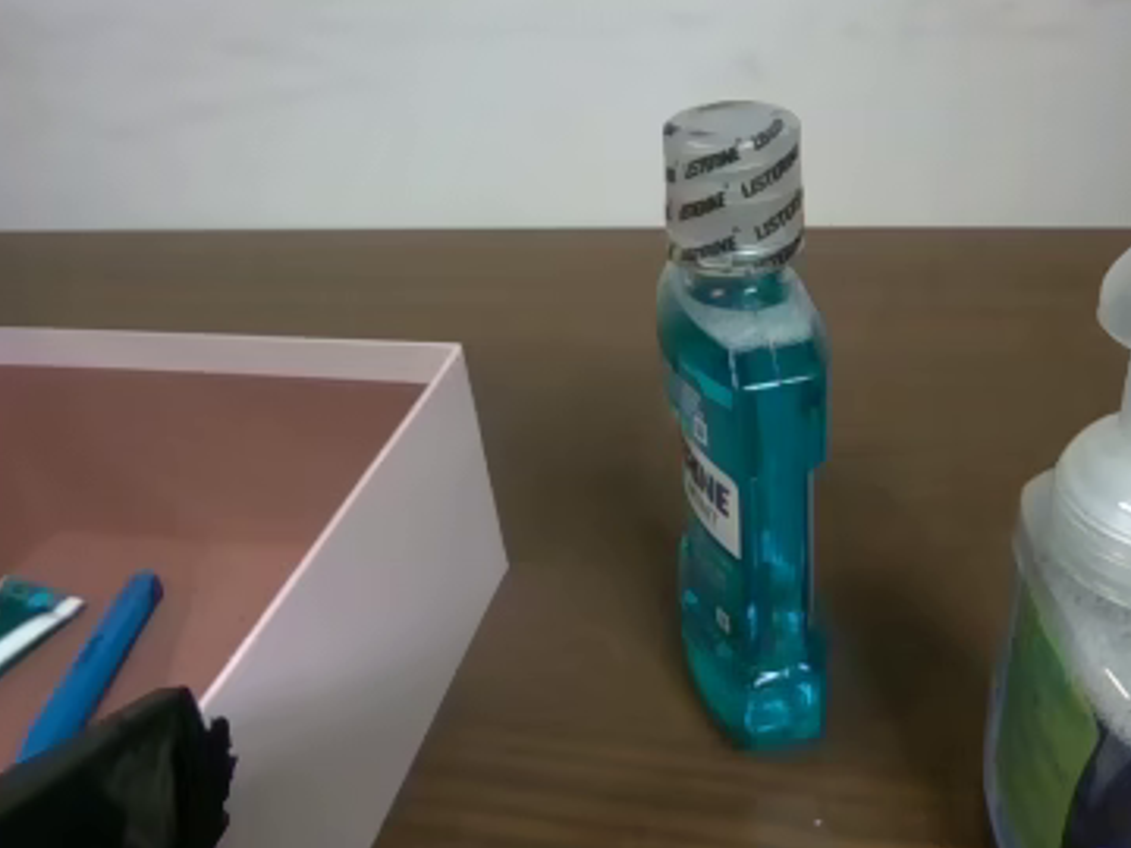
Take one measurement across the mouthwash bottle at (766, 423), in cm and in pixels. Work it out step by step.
Physical span ≈ 3.7 cm
Edge pixels: (678, 430), (826, 419)
Span in the image = √((826 - 678)² + (430 - 419)²) = 148 px
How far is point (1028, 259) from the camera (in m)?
0.57
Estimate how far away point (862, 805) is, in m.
0.28
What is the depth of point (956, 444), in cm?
42.0
